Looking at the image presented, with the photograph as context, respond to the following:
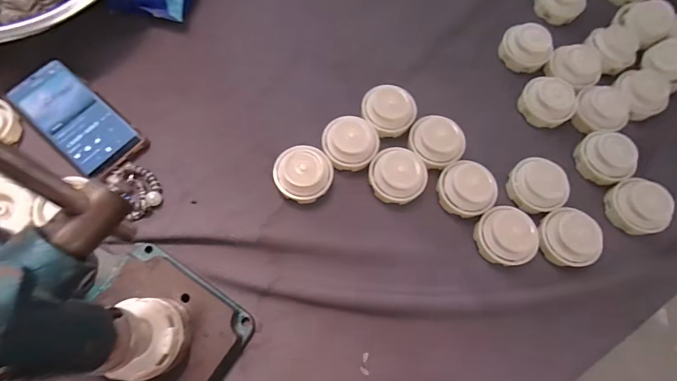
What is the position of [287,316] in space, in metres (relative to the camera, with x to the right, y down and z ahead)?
(-0.052, 0.128, 0.362)

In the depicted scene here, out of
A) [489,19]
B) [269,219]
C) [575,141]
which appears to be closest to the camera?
[269,219]

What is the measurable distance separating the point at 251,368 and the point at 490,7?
1.775 feet

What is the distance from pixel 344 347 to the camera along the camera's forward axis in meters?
0.357

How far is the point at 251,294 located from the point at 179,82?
27.5 cm

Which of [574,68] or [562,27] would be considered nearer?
[574,68]

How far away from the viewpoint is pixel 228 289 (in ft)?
1.191

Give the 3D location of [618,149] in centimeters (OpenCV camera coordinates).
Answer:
(31.9, -4.6, 42.8)

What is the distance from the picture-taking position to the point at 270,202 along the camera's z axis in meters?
0.403

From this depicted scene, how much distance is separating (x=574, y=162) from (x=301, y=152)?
1.090 ft

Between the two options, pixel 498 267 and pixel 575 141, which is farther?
pixel 575 141

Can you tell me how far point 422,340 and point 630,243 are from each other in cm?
27.0

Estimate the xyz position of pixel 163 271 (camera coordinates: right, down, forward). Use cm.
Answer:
(-16.6, 7.7, 33.6)

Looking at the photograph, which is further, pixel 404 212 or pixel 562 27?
pixel 562 27

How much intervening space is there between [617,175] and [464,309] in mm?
245

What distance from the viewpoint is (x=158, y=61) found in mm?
458

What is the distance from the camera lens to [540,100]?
1.489 ft

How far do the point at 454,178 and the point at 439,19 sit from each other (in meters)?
0.246

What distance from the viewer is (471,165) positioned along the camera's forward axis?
1.328 feet

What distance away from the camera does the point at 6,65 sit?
448 mm

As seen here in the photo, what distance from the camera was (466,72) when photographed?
1.613ft

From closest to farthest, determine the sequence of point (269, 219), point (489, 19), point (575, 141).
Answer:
point (269, 219) < point (575, 141) < point (489, 19)

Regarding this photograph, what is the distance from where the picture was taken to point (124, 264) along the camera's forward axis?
0.343 meters
